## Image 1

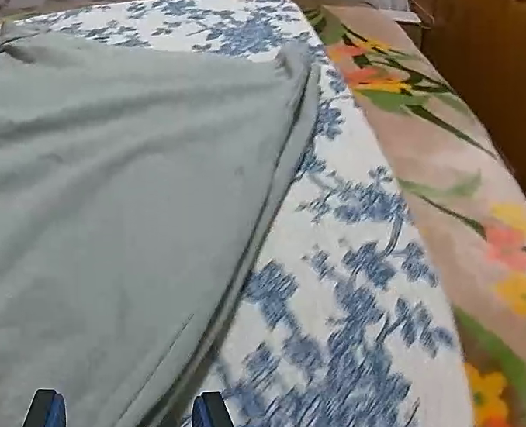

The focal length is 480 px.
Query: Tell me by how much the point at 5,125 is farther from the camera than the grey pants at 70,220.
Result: The distance from the camera to the point at 5,125 minus the distance to the grey pants at 70,220 comes out to 1.9 inches.
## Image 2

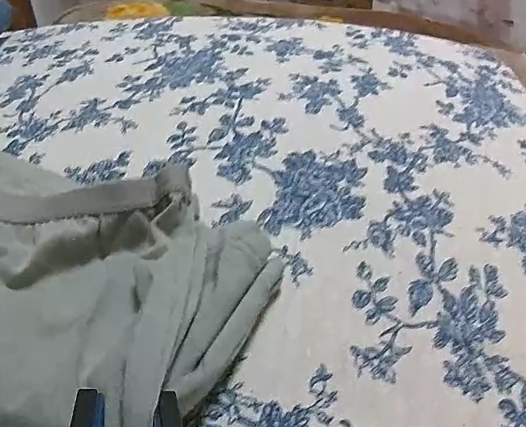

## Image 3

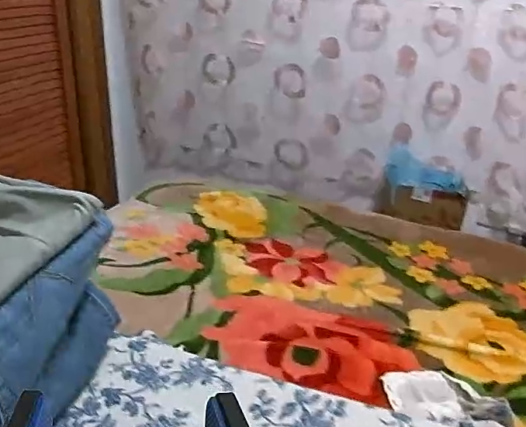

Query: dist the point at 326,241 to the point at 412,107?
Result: The straight-line distance between the point at 326,241 and the point at 412,107 is 37.7 inches.
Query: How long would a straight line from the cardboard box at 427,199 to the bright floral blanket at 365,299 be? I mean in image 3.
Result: The actual distance between the cardboard box at 427,199 and the bright floral blanket at 365,299 is close to 34.8 inches.
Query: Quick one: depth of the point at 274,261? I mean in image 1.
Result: In camera coordinates, the point at 274,261 has a depth of 7.5 inches.
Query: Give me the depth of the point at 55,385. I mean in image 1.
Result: The camera sees the point at 55,385 at a depth of 5.3 inches.
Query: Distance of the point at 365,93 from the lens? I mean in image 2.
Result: The distance between the lens and the point at 365,93 is 13.6 inches.
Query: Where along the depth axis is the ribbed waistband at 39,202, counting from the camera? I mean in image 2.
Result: The picture puts the ribbed waistband at 39,202 at a depth of 7.6 inches.
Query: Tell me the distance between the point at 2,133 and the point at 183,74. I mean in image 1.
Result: In the real scene, the point at 2,133 and the point at 183,74 are separated by 4.8 inches, point to point.
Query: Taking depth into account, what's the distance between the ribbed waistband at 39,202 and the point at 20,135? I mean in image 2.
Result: As the crow flies, the ribbed waistband at 39,202 to the point at 20,135 is 5.4 inches.
